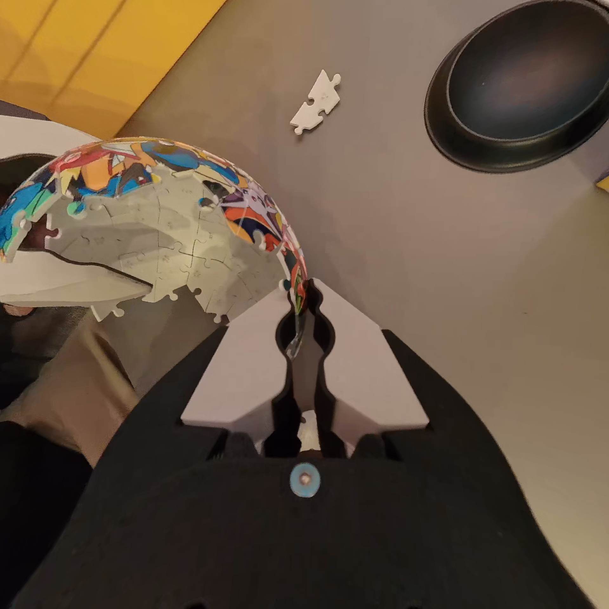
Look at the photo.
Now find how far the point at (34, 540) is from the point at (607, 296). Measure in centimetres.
41.5
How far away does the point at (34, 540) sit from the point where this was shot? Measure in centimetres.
19.9
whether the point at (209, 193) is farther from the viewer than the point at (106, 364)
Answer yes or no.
no
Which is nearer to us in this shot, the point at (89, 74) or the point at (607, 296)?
point at (607, 296)
